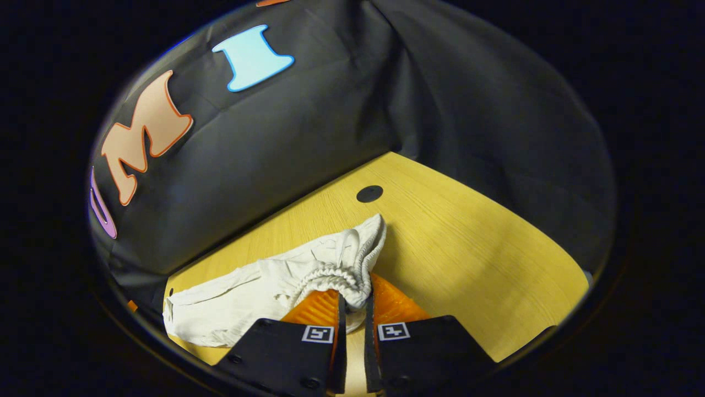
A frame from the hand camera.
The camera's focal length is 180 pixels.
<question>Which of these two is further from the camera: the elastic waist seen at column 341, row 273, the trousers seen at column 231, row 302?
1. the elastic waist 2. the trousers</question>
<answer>2</answer>
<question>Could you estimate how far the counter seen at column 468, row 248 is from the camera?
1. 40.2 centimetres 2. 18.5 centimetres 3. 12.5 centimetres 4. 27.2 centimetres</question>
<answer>2</answer>
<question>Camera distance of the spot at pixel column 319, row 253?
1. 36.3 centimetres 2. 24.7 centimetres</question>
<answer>2</answer>
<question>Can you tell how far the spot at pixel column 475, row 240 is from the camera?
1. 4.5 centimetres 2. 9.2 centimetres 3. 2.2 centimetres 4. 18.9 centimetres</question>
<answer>4</answer>
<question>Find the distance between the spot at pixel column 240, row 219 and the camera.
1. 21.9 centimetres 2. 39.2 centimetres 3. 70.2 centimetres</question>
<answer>2</answer>
